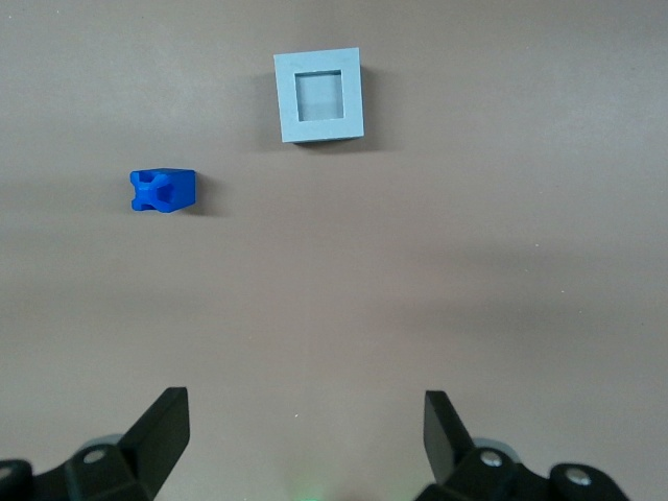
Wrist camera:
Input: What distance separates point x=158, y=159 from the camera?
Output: 0.527 m.
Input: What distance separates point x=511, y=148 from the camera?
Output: 0.514 m.
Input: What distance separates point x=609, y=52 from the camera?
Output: 0.486 m.
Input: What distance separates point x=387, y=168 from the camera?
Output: 0.523 m.
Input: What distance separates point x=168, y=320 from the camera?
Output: 0.580 m.
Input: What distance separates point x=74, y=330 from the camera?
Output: 0.587 m.
